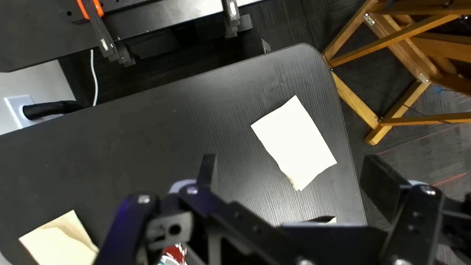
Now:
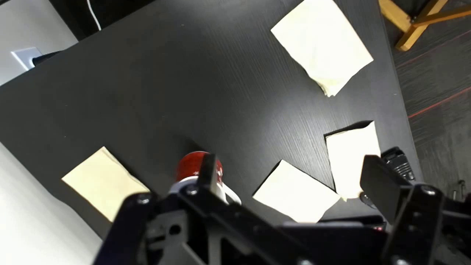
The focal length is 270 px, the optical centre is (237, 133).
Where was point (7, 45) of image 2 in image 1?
[4, 93]
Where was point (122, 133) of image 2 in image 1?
[95, 199]
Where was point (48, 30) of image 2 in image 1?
[46, 80]
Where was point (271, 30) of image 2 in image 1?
[251, 126]
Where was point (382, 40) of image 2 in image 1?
[345, 147]
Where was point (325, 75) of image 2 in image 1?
[294, 171]
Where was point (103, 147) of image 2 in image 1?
[72, 211]
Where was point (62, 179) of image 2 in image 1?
[20, 239]
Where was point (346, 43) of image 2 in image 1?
[314, 145]
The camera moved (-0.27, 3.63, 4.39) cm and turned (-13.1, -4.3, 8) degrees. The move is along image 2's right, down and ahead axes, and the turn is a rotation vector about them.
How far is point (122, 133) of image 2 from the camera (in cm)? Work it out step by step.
Match in image 1: (95, 199)
Lens distortion: small
Without the rotation = (95, 199) rotated by (13.1, 4.3, -8) degrees = (130, 151)
Parallax in y = 151 − 133 = 18 px
Pixels from centre = 151 − 133 = 18 px
Depth = (focal length × move down − pixels from centre × move ahead) ÷ parallax = (270 × 3.63 − 18 × 4.39) ÷ 18 = (980.1 − 79.02) ÷ 18 = 901.08 ÷ 18 = 50.1 cm
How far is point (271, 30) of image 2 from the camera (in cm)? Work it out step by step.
Match in image 1: (251, 126)
Lens distortion: small
Without the rotation = (251, 126) rotated by (13.1, 4.3, -8) degrees = (267, 59)
Parallax in y = 59 − 30 = 29 px
Pixels from centre = 59 − 133 = -74 px
Depth = (focal length × move down − pixels from centre × move ahead) ÷ parallax = (270 × 3.63 − (-74) × 4.39) ÷ 29 = (980.1 − (-324.86)) ÷ 29 = 1304.96 ÷ 29 = 45.0 cm
